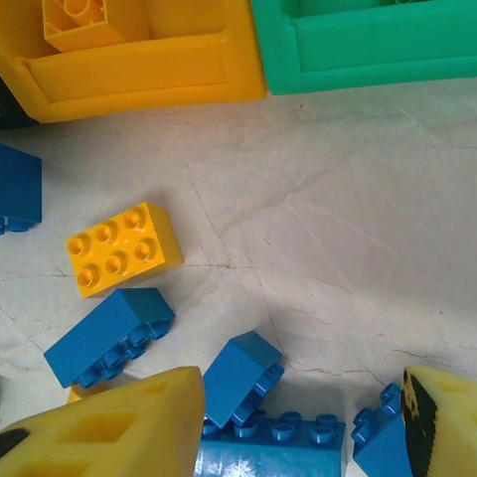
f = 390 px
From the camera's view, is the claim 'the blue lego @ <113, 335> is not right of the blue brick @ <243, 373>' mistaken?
No.
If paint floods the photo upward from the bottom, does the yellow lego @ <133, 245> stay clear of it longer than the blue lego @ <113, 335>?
Yes.
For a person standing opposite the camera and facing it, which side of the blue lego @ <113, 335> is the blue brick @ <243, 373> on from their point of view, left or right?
Left.
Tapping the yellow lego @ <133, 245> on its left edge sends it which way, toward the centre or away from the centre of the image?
Toward the centre.
